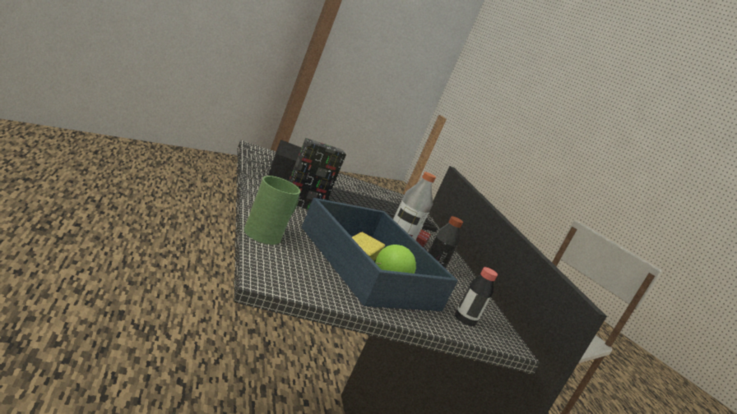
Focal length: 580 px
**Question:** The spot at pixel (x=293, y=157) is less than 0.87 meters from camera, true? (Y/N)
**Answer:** N

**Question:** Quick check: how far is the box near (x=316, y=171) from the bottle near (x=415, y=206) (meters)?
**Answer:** About 0.25 meters.

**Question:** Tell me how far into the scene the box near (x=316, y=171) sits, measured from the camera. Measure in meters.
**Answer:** About 1.36 meters.

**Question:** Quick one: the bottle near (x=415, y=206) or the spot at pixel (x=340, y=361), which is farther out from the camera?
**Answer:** That would be the spot at pixel (x=340, y=361).

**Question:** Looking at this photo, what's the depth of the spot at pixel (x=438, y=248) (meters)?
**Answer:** That's 1.32 meters.

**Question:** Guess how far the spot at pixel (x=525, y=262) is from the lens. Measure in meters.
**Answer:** Its depth is about 1.37 meters.

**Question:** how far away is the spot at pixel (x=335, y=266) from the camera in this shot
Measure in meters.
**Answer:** Somewhere near 1.15 meters.

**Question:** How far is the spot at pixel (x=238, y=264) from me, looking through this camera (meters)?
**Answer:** 1.02 meters from the camera.

